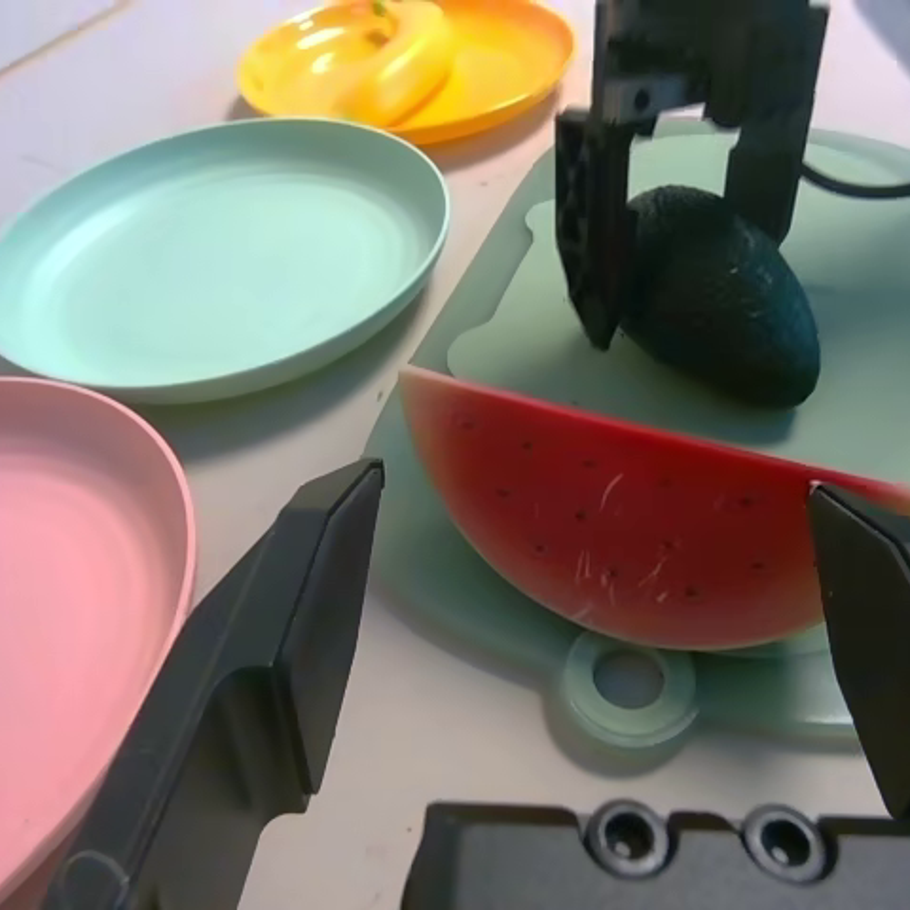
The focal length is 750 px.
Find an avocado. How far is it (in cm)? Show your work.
Pixel: (719, 308)
Edge pixels: (635, 253), (818, 342)
Size in the image = √((818 − 635)² + (342 − 253)²) = 203 px
Real size ≈ 6.8 cm
Depth = focal length × real size / size in the image = 750 × 6.8 / 203 = 25.1 cm
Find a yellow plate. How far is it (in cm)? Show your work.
Pixel: (357, 86)
Edge pixels: (241, 63), (450, 63)
Size in the image = 450 − 241 = 209 px
Real size ≈ 12.7 cm
Depth = focal length × real size / size in the image = 750 × 12.7 / 209 = 45.6 cm
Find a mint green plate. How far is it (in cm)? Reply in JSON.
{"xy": [218, 260], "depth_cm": 34.5}
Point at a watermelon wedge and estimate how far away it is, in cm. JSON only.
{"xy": [656, 539], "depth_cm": 17.6}
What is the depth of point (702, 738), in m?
0.196
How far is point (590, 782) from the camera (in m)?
0.191
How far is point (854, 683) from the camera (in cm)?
10.6
